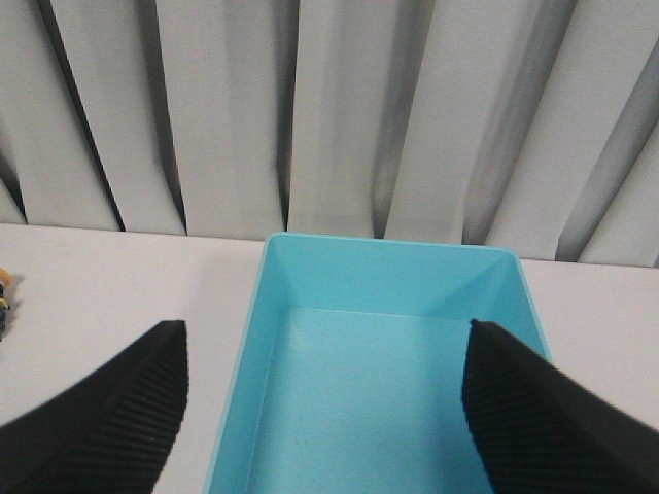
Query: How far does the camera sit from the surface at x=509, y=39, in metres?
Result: 0.435
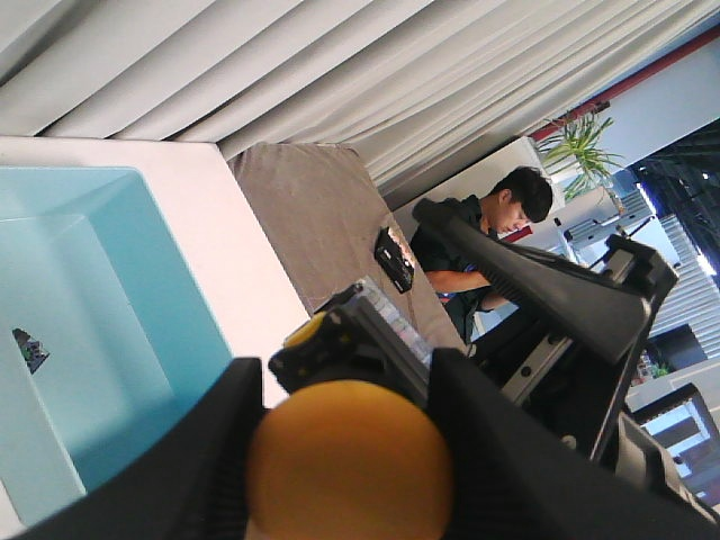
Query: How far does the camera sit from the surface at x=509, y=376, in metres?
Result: 0.229
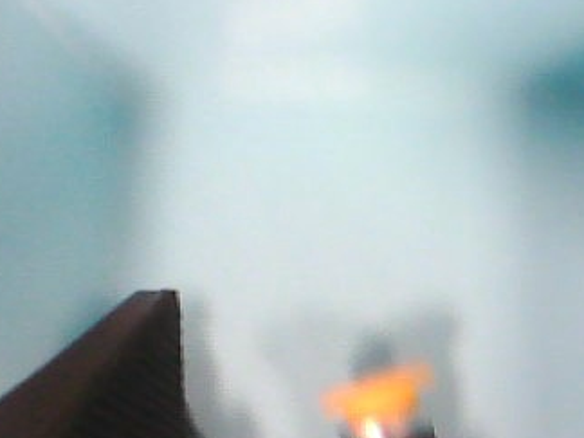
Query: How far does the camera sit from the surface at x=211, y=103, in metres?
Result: 0.356
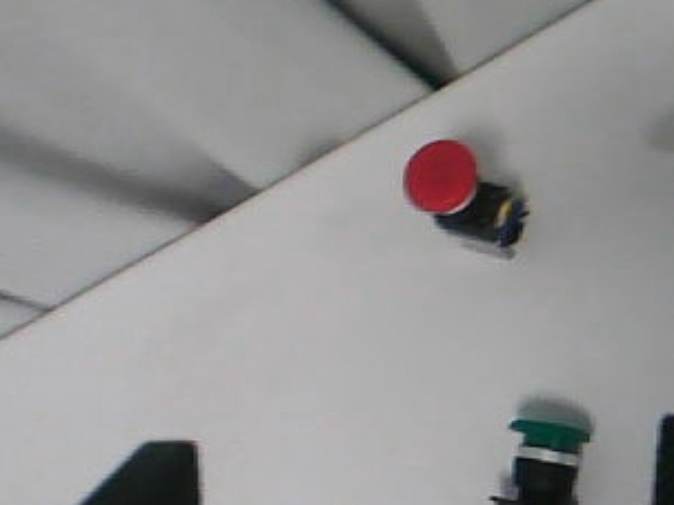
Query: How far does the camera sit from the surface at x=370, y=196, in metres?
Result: 0.628
